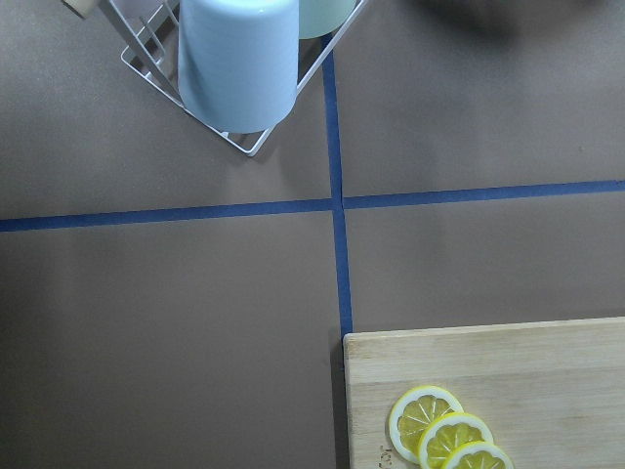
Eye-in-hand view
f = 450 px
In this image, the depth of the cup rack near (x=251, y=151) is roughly 362 millimeters.
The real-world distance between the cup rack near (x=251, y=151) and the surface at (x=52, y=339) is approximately 219 millimeters.
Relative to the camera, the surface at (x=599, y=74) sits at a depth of 381 millimeters.
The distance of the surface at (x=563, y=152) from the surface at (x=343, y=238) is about 198 millimeters.
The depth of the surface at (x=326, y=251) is 370 millimeters.
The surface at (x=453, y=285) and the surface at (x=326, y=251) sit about 107 millimeters from each other.
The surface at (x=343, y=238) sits 371 millimeters from the camera.
